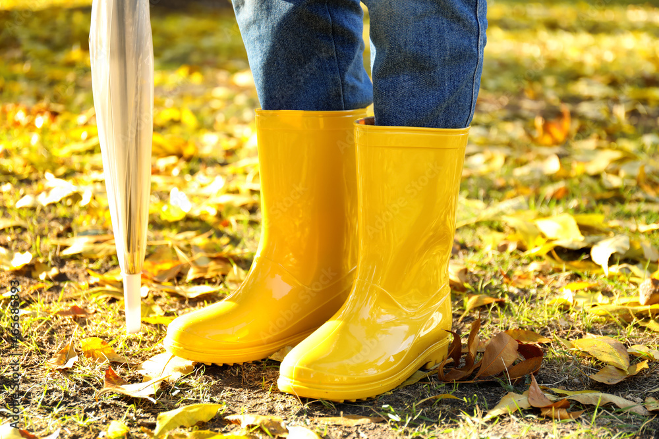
Prompt: Would you mind estimating how wide the boot shaft @ [406, 205] is?
Response: 9.7 centimetres

Prompt: How wide do my fingers need to spread to hold the yellow rubber boot @ [390, 270]?
Response: 9.6 centimetres

Prompt: which is bigger between the yellow rubber boot @ [390, 270] and the boot shaft @ [406, 205]
Response: the yellow rubber boot

Prompt: Estimate how far from the lens the boot sole @ [365, 387] is.
Response: 79.2 centimetres

